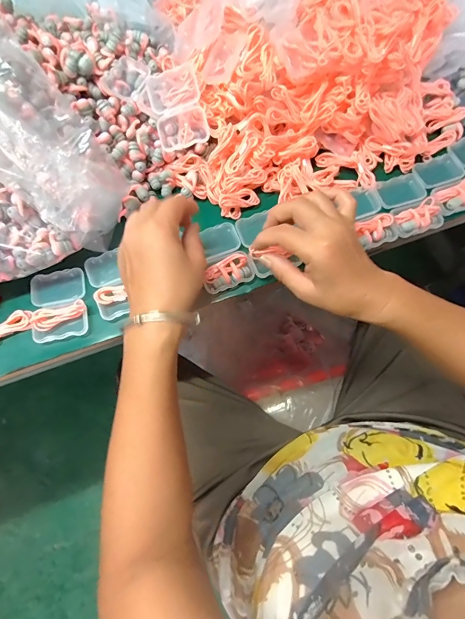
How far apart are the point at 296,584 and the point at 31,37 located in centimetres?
58.3

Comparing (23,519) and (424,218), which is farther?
(23,519)

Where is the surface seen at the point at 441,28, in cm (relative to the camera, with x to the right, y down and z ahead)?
(24.5, -33.0, 40.0)

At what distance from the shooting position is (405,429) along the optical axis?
43.0 centimetres

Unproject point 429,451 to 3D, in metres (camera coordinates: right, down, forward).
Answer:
(0.210, 0.151, 0.364)

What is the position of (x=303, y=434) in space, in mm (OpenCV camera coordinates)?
(91, 159, 434)

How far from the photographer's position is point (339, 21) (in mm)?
369

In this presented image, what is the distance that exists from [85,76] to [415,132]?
38.2 centimetres

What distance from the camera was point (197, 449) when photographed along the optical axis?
0.440 metres

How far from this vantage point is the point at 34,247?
327mm

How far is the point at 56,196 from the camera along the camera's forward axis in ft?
1.012

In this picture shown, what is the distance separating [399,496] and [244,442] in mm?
221

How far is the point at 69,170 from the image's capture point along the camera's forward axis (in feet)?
0.993

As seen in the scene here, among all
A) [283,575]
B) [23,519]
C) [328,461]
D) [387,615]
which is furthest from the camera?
[23,519]

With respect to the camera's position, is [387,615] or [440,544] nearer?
[387,615]

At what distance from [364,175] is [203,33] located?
240mm

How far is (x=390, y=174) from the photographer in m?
0.418

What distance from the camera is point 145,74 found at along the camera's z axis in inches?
15.62

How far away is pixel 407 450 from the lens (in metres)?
0.367

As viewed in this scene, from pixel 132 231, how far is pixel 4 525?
3.619 ft

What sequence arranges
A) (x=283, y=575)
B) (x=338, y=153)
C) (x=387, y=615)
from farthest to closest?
1. (x=338, y=153)
2. (x=283, y=575)
3. (x=387, y=615)

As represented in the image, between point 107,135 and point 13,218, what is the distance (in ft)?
0.480

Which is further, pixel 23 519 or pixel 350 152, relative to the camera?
pixel 23 519
